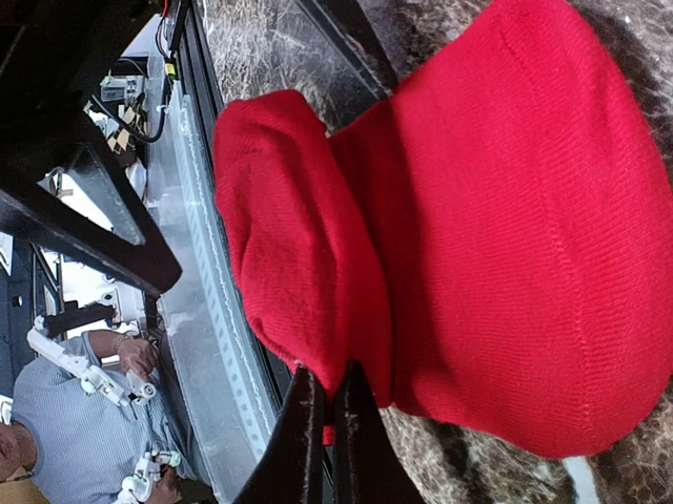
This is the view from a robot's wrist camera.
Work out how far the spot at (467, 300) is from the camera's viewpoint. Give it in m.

~0.069 m.

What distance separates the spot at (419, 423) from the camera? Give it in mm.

~90 mm.

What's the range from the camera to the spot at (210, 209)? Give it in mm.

~234 mm.

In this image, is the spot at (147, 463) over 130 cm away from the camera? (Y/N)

N.

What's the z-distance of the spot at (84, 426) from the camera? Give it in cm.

~70.8 cm.

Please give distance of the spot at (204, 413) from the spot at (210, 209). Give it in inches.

~10.8 in.

